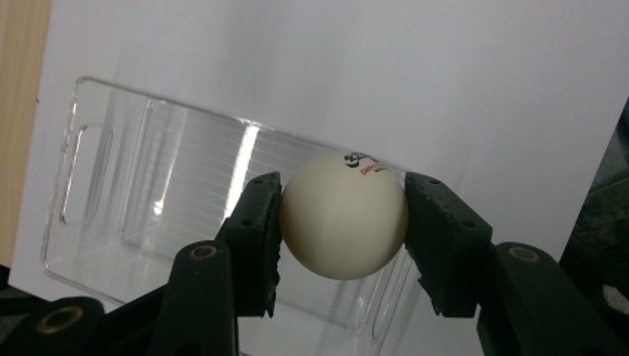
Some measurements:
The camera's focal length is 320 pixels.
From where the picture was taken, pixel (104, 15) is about 30.7 centimetres away.
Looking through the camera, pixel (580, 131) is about 24.7 centimetres away.
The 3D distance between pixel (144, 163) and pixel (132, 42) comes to 11.6 centimetres.
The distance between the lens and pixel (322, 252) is 7.7 centimetres.
